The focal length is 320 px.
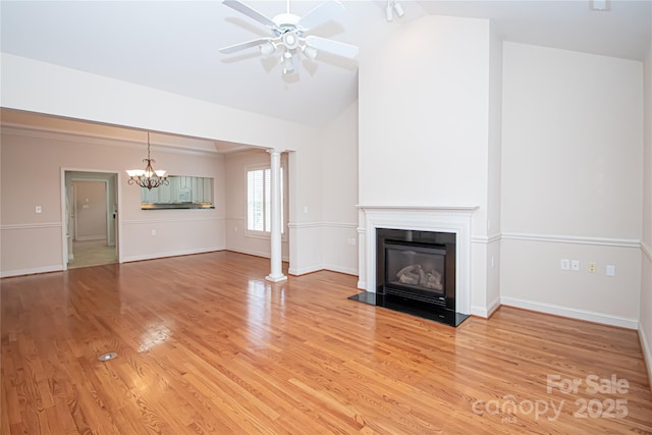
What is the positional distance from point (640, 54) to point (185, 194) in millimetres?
8894

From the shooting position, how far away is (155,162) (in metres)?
7.79

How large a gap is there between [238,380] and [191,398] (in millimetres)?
362

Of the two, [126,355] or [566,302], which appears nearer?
[126,355]

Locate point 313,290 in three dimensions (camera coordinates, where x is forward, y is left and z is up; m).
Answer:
(5.02, 0.20, -1.15)

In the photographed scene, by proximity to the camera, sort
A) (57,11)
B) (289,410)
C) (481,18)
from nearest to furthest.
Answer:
(289,410)
(57,11)
(481,18)

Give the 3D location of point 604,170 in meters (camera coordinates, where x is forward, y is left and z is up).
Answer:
(3.55, -3.09, 0.52)

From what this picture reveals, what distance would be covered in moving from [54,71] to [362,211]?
3953 mm

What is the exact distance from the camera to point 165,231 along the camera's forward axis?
8.04 meters

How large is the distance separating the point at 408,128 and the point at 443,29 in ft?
4.09

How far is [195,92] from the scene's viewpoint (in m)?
4.23

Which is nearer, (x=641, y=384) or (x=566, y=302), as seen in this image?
(x=641, y=384)

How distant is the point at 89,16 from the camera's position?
115 inches

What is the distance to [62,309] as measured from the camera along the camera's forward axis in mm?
4211

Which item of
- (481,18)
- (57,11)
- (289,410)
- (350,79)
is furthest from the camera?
(350,79)

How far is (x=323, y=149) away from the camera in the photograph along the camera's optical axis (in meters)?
6.34

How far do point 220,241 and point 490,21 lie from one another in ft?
25.8

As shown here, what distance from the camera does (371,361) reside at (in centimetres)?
282

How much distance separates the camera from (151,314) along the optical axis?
4.02 meters

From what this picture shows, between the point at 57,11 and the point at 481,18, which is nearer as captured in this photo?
the point at 57,11

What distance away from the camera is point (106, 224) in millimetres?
10766

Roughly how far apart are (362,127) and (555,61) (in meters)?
2.45

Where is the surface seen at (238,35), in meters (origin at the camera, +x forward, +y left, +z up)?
(3.62, 0.98, 2.06)
